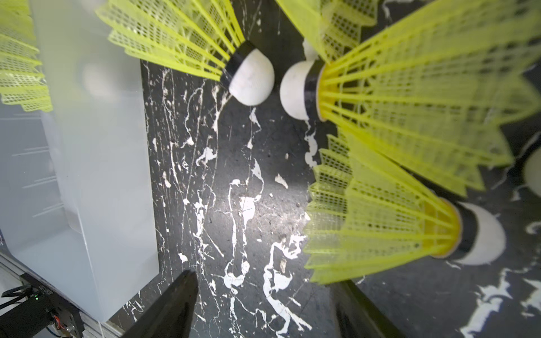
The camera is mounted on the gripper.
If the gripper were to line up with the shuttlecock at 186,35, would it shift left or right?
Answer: left
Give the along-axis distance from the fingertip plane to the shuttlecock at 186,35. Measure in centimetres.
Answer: 4.2 cm
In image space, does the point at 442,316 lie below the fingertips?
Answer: yes
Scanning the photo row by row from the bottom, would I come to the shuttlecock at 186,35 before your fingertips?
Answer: no
